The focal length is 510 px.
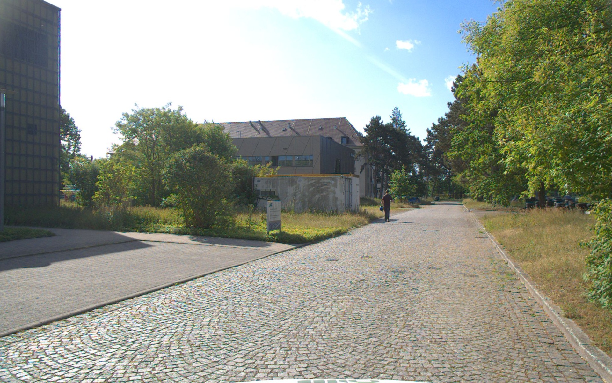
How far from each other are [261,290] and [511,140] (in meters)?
4.30

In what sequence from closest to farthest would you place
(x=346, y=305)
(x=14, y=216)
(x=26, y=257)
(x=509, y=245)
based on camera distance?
(x=346, y=305) → (x=26, y=257) → (x=509, y=245) → (x=14, y=216)

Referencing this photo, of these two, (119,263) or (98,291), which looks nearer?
(98,291)

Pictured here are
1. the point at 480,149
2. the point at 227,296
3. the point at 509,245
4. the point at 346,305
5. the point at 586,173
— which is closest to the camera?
the point at 586,173

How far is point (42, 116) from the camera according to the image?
25.2m

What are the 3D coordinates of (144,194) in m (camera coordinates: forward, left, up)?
(35.38, 11.42, -0.40)

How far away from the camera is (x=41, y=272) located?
30.8 ft

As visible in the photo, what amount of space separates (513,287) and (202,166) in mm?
12877

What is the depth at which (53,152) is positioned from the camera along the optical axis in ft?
85.1

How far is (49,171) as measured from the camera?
83.9 ft

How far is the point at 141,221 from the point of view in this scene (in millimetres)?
20653

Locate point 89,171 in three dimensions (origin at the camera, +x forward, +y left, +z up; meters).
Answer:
(23.49, 10.13, 0.73)

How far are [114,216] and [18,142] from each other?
853cm

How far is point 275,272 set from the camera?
1005cm

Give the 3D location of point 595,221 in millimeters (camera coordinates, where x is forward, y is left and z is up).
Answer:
(7827, -4323, -485)

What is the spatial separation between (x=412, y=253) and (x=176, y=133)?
23.1 m

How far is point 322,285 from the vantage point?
8495mm

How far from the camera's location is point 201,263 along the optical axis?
11.2 m

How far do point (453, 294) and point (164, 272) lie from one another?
17.4ft

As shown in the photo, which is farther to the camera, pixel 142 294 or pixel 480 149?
pixel 480 149

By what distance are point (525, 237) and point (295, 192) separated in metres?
18.4

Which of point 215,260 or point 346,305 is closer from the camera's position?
point 346,305

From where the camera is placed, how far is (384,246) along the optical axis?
15.6m
